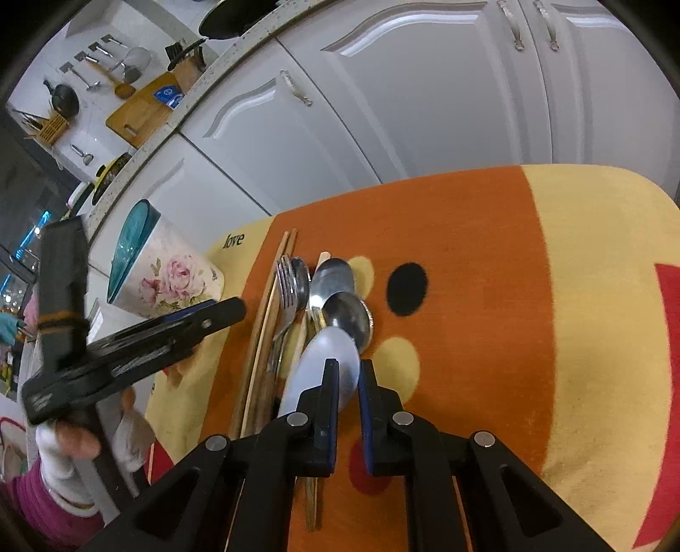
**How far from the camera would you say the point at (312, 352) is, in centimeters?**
14.3

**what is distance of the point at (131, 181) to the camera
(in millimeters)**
472

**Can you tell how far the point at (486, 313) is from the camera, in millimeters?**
124

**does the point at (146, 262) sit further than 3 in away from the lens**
Yep.

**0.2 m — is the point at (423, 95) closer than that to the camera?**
Nope.

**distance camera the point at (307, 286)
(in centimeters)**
19.5

